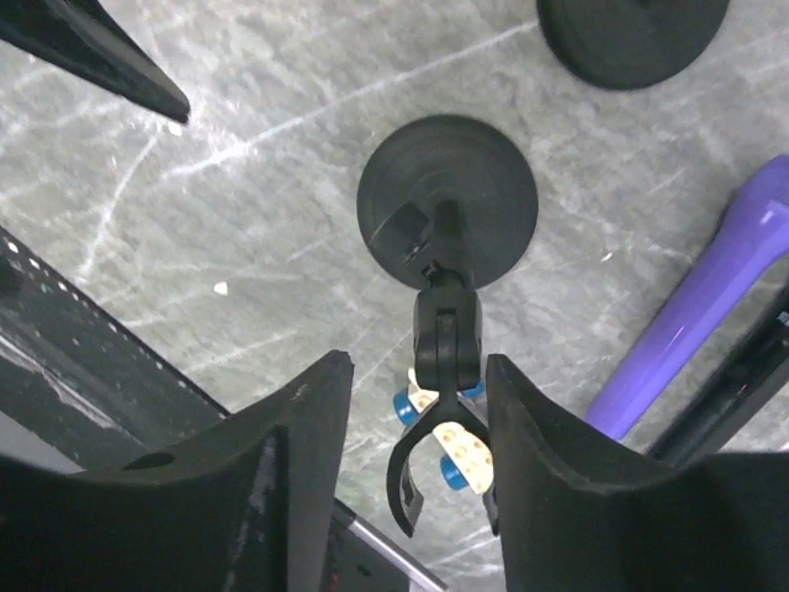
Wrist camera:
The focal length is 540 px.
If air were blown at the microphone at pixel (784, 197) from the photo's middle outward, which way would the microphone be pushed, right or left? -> right
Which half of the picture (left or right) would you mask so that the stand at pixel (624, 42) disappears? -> right
